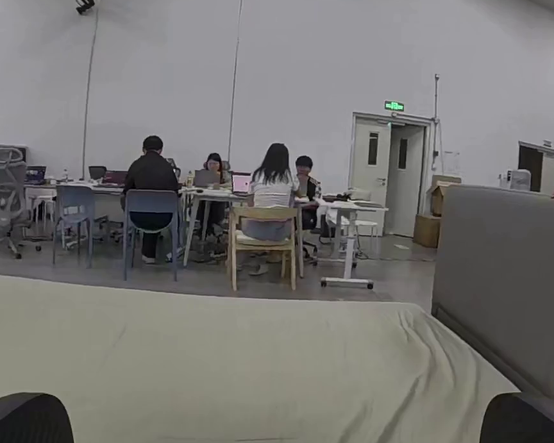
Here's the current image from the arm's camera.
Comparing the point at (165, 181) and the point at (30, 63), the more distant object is the point at (30, 63).
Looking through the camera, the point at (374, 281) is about 3.64 m away.
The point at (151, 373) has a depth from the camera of 0.82 m.
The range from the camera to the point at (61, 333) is 0.95 m.
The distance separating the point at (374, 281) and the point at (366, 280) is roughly 0.32 m.
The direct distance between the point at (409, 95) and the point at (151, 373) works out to 6.54 m.
